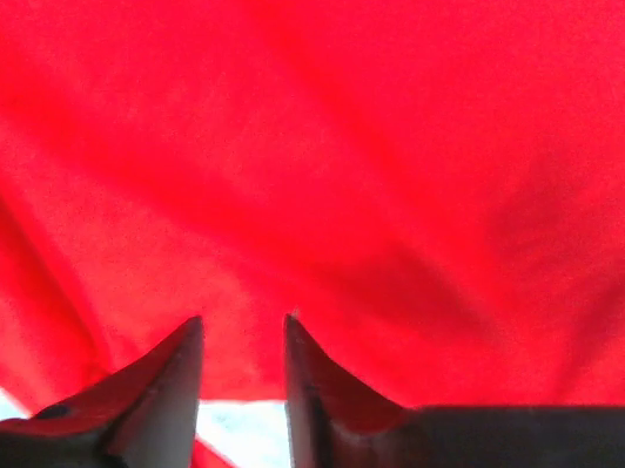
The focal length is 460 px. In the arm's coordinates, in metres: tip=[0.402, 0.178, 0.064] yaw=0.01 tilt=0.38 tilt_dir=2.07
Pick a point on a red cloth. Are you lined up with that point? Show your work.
Red cloth: at (106, 167)
Where the gripper would land: (267, 257)
Error right in the image ≈ -0.064 m
Error up in the image ≈ 0.036 m
Image right, in the arm's axes = (cos(yaw), sin(yaw)) = (cos(0.01), sin(0.01)) = (1.000, 0.010)
Image up, in the arm's axes = (-sin(yaw), cos(yaw)) = (-0.010, 1.000)
Move = error right × image right + error up × image up = -0.064 × (1.000, 0.010) + 0.036 × (-0.010, 1.000) = (-0.064, 0.035) m
New position = tip + move = (0.402, 0.178) + (-0.064, 0.035) = (0.338, 0.213) m
Distance to move = √((-0.064)² + 0.035²) = 0.073 m
Lined up (within 0.02 m)? 0.073 ≥ 0.02, so no
